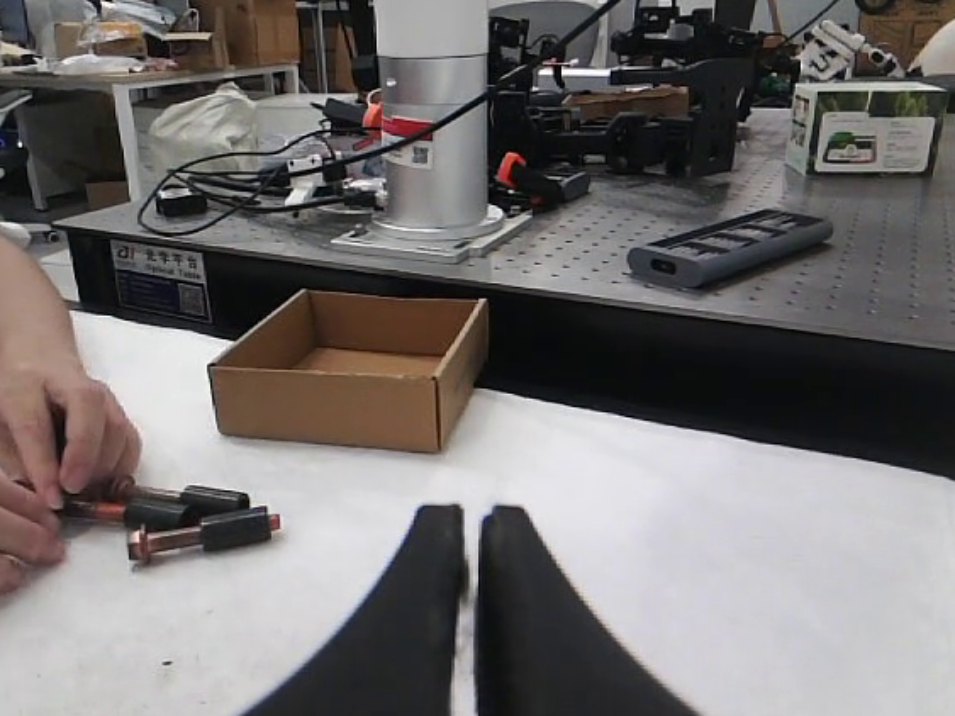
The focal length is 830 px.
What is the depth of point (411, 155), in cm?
68.9
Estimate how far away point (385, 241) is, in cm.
71.3
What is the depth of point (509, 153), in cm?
83.3
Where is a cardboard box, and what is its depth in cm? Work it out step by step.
Position in the image: (852, 128)
Edges: (866, 171), (868, 82)
Size in the image = sqrt((868 - 866)**2 + (171 - 82)**2) = 89 px
Actual size ~ 9.2 cm
Depth = focal length * actual size / size in the image = 830 * 9.2 / 89 = 85.8 cm
